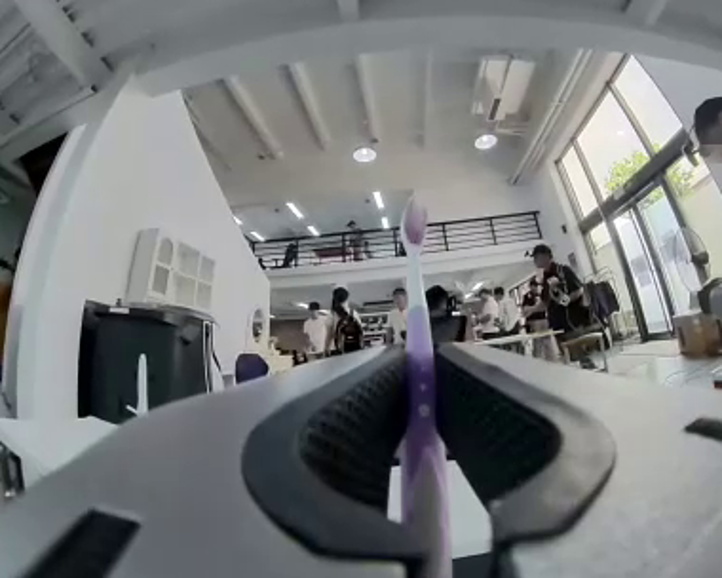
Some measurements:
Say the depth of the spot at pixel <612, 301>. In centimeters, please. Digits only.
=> 427.7
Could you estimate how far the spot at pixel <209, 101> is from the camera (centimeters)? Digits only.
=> 498.9
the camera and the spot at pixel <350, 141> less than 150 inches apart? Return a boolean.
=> false
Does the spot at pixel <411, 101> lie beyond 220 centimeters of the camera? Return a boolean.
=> true
